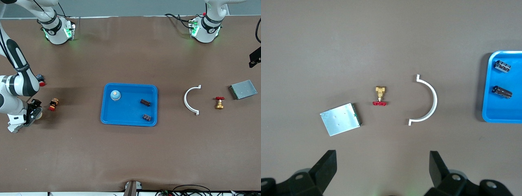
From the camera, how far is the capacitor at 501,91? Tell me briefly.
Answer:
568mm.
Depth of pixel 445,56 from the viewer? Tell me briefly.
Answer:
That's 585mm.
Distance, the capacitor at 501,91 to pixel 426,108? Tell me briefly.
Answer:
275mm
